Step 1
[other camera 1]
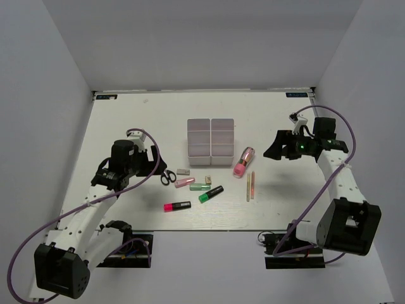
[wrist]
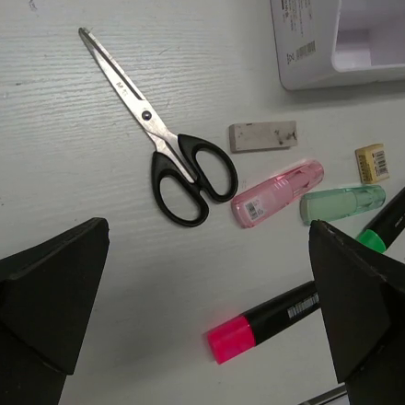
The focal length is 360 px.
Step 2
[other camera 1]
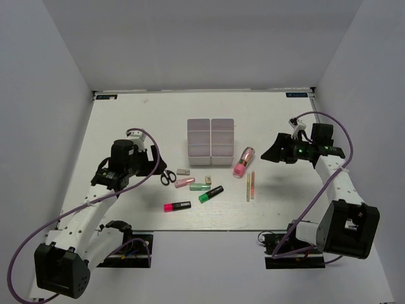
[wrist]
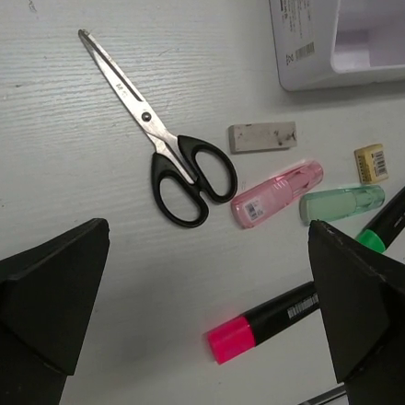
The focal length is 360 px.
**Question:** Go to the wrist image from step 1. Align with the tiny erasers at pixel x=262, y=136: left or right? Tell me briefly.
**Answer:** It's right for the tiny erasers at pixel x=262, y=136.

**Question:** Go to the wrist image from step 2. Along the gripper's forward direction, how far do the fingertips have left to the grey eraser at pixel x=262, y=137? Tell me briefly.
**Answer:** 12.7 centimetres or so.

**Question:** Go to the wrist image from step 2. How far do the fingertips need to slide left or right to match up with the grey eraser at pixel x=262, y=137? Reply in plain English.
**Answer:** For the grey eraser at pixel x=262, y=137: 3.8 centimetres to the right.

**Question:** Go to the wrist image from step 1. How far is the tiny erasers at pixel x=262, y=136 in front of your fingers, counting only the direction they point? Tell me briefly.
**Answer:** 12.7 centimetres in the pointing direction.

